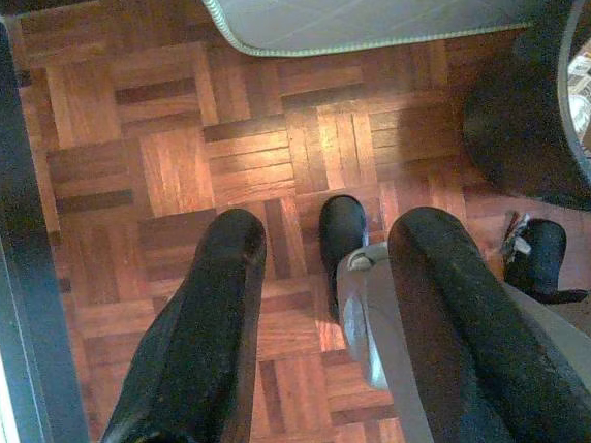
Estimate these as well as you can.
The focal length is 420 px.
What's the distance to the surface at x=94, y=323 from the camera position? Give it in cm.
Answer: Roughly 66 cm.
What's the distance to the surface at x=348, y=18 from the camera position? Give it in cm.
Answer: Roughly 47 cm.
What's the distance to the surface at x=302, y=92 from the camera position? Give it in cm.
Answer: Roughly 61 cm.
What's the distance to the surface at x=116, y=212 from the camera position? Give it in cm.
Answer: Roughly 64 cm.
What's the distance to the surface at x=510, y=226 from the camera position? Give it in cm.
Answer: Roughly 62 cm.
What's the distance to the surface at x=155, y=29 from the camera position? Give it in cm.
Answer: Roughly 60 cm.
